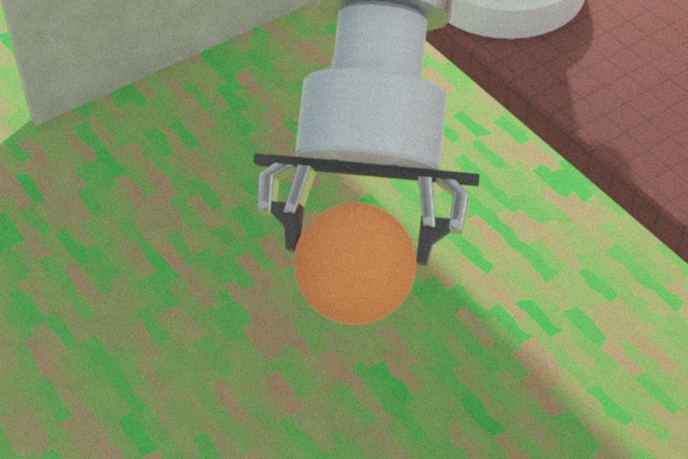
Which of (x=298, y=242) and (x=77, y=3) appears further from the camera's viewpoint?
(x=77, y=3)

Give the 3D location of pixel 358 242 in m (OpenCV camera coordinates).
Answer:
(0.008, 0.007, 0.692)

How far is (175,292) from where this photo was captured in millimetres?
2013

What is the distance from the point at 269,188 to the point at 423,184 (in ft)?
0.286

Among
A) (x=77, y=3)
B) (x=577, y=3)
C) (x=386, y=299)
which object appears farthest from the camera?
(x=77, y=3)

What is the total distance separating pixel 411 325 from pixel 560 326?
0.229 m

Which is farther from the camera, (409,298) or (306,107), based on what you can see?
(409,298)

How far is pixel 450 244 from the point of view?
6.816ft

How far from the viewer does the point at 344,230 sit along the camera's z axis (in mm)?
696

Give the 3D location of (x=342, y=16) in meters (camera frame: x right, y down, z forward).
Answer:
(-0.001, -0.122, 0.732)

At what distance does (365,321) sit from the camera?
2.333ft

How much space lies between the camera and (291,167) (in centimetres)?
72.9

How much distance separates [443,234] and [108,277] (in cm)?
138.4

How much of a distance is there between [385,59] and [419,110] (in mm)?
36

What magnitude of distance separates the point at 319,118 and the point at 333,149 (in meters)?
0.021

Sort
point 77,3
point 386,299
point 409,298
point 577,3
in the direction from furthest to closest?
point 77,3 > point 409,298 > point 577,3 > point 386,299

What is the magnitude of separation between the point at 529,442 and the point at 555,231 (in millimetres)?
410

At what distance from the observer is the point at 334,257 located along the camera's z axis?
0.692m

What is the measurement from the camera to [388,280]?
0.695 metres

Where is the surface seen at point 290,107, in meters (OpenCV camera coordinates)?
(-0.096, -0.219, 2.296)

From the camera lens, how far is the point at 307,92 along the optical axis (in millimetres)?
720

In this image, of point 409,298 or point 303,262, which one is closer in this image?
point 303,262

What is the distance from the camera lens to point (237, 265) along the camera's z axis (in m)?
2.049
